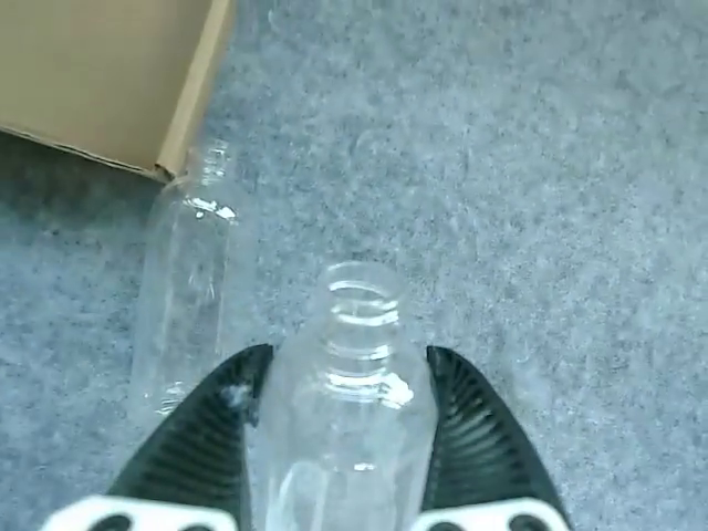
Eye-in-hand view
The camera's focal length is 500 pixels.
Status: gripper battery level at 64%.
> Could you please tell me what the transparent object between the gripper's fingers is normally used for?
It is normally used for holding liquids, such as drinks.
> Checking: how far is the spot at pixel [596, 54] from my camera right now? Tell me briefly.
266 millimetres, roughly.
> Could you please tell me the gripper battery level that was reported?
The reported gripper battery level is 64%.
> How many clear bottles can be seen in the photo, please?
There are two clear bottles.
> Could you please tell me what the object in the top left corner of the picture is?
A cardboard box
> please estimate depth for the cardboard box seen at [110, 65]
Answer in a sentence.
It's 207 millimetres away.
